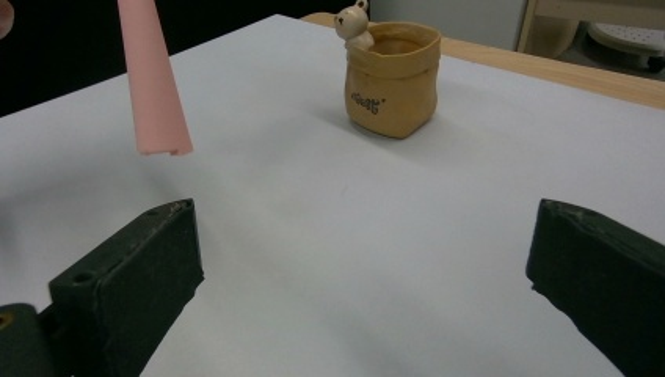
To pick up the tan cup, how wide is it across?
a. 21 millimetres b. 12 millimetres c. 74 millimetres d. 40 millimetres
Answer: c.
